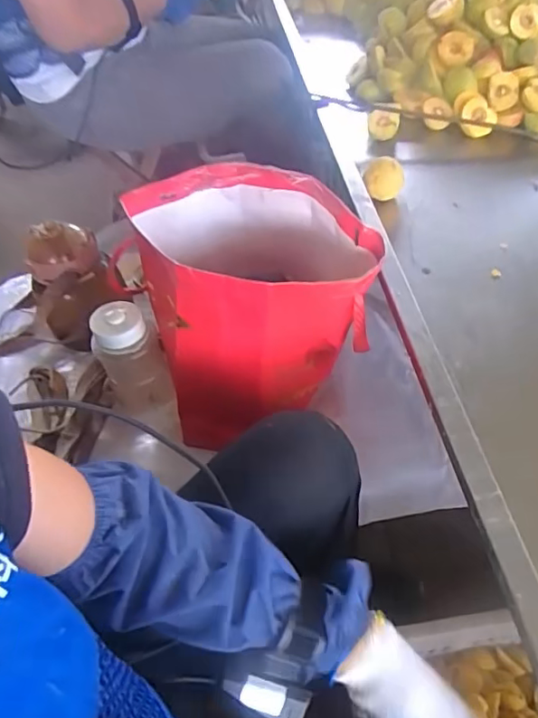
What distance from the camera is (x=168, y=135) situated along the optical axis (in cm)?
111.2

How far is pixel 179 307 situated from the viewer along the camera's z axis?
1.887 ft

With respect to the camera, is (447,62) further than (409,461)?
Yes

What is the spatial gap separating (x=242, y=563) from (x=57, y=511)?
0.465 ft

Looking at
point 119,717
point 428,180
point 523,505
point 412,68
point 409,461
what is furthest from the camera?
point 412,68

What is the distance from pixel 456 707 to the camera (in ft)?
1.192

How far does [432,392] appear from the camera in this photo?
1.709 ft

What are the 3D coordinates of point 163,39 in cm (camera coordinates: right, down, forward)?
(-19.6, -60.2, 109.8)

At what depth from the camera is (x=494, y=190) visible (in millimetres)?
847

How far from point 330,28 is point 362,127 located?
20.80 inches

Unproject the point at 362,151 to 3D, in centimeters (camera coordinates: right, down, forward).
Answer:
(16.7, -36.4, 97.6)

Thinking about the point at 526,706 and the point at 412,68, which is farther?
the point at 412,68

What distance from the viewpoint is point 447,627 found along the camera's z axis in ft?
1.734

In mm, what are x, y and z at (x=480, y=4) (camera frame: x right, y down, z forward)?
(397, -656, 1029)

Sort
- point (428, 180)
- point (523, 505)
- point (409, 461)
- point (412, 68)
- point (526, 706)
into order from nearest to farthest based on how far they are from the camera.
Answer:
point (523, 505), point (526, 706), point (409, 461), point (428, 180), point (412, 68)

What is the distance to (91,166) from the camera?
4.992 feet

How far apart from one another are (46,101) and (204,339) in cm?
72.5

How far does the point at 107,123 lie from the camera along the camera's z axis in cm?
108.4

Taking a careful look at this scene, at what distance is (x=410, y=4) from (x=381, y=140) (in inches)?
13.03

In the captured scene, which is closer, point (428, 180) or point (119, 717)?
point (119, 717)

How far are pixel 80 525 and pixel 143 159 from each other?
3.894 feet

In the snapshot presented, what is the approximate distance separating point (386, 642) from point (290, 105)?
959 millimetres

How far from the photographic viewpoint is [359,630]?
1.262 ft
